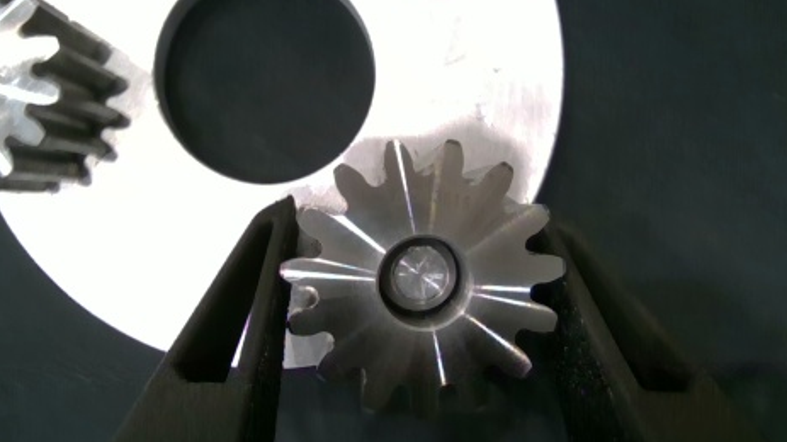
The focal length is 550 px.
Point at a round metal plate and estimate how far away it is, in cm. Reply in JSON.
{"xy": [131, 237], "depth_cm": 12.8}
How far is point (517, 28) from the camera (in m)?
0.129
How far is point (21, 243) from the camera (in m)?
0.134
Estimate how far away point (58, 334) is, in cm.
13.5
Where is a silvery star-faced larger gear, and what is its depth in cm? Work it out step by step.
Pixel: (418, 281)
Endpoints: (291, 323), (543, 227)
Size in pixels = sqrt((543 - 291)**2 + (323 - 227)**2) = 270 px
Actual size ~ 4.8 cm
Depth = focal length * actual size / size in pixels = 550 * 4.8 / 270 = 9.8 cm
